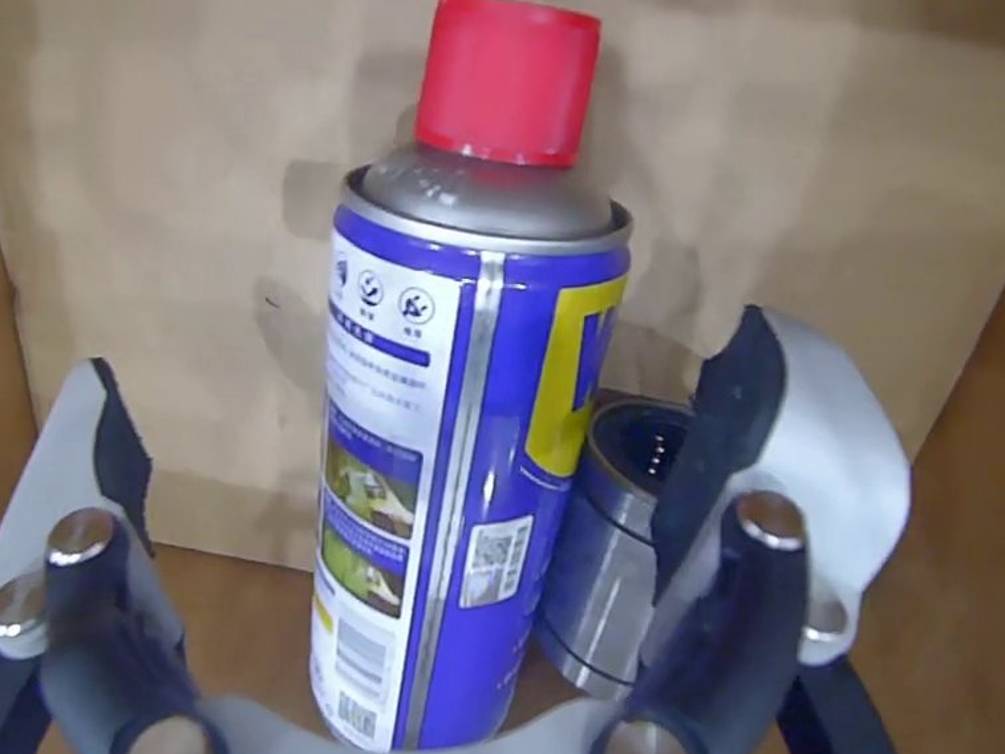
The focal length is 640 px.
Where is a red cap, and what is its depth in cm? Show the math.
Position in the image: (506, 81)
Edges: (427, 65), (588, 96)
Size in the image = sqrt((588 - 427)^2 + (96 - 65)^2) = 164 px
Real size ≈ 3.0 cm
Distance = focal length * real size / size in the image = 640 * 3.0 / 164 = 11.7 cm
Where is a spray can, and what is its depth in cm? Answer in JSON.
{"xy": [477, 262], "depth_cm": 10.7}
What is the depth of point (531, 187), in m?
0.110
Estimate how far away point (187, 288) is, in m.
0.192
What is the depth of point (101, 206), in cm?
18.5
